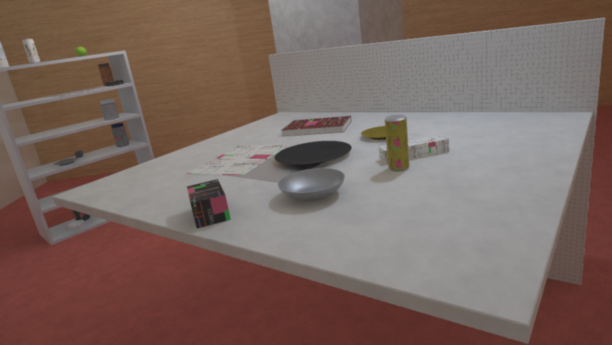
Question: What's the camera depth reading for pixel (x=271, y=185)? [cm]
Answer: 107.6

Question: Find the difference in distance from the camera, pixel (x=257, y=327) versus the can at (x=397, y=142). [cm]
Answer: 51.0

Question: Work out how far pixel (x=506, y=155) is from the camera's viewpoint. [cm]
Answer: 104.5

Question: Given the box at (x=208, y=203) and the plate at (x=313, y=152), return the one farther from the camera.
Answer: plate

